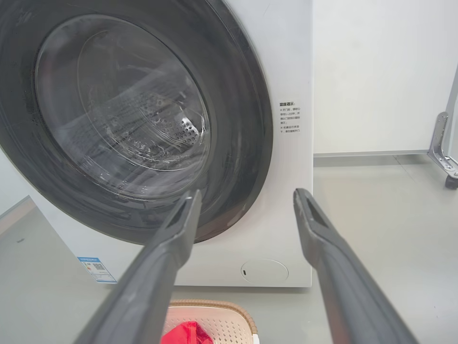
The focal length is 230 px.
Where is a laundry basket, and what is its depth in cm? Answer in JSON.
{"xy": [223, 319], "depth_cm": 48.0}
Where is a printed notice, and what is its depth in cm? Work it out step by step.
Pixel: (289, 109)
Endpoints: (290, 102), (290, 133)
Span in pixels = 133 - 102 = 31 px
Physical span: about 4.8 cm
Distance from the camera = focal length * physical span / span in pixels = 230 * 4.8 / 31 = 35.6 cm
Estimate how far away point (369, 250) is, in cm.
70.1
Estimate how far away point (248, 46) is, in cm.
28.2
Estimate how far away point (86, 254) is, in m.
0.597
